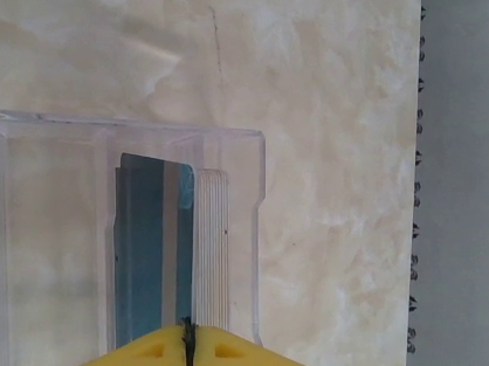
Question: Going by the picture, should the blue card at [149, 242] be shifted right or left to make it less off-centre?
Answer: right

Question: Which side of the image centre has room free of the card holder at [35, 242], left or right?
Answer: right

